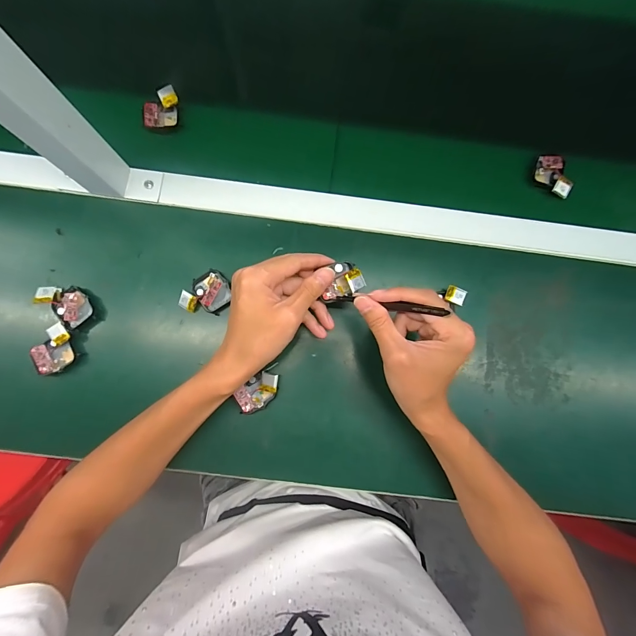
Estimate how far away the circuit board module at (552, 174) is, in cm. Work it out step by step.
Edges: (559, 155), (559, 197)
Actual span across the view ≈ 5.3 cm
Apparent span = 197 − 155 = 42 px
Focal length ≈ 330 px
Depth = focal length × actual span / apparent span = 330 × 5.3 / 42 = 41.6 cm
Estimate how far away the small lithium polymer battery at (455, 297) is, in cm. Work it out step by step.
Edges: (445, 291), (465, 299)
Actual span across the view ≈ 2.4 cm
Apparent span = √((465 − 445)² + (299 − 291)²) = 22 px
Depth = focal length × actual span / apparent span = 330 × 2.4 / 22 = 36.0 cm
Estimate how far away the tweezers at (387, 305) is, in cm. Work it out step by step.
Edges: (334, 300), (450, 311)
Actual span across the view ≈ 10.7 cm
Apparent span = √((450 − 334)² + (311 − 300)²) = 117 px
Depth = focal length × actual span / apparent span = 330 × 10.7 / 117 = 30.2 cm
